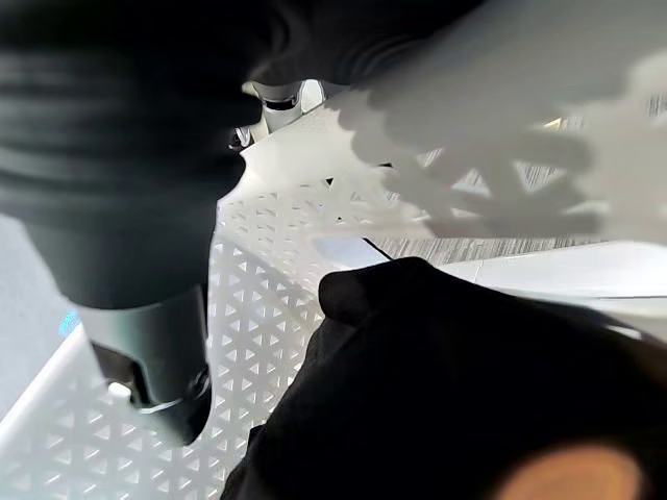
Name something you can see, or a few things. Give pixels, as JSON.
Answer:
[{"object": "black garment", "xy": [448, 386]}]

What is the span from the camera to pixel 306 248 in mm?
197

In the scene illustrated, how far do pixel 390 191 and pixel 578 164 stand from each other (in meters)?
0.065

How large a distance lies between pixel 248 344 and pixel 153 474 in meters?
0.104

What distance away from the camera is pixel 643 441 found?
8.0 centimetres

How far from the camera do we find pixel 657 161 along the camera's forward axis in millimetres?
64

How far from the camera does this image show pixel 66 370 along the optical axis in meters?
0.181

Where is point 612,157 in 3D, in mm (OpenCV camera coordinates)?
(58, -21, 63)

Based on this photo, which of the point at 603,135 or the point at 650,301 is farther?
the point at 650,301

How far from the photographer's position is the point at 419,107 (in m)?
0.075

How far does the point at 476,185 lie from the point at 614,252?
0.140 ft

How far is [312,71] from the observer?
3.41 inches

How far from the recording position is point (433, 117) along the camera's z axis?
75 millimetres

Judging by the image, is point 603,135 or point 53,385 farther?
point 53,385

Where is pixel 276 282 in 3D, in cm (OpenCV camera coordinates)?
(-3.4, 1.6, 27.7)

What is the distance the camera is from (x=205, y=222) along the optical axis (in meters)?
0.063

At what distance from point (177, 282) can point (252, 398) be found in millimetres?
223

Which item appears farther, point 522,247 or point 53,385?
point 53,385
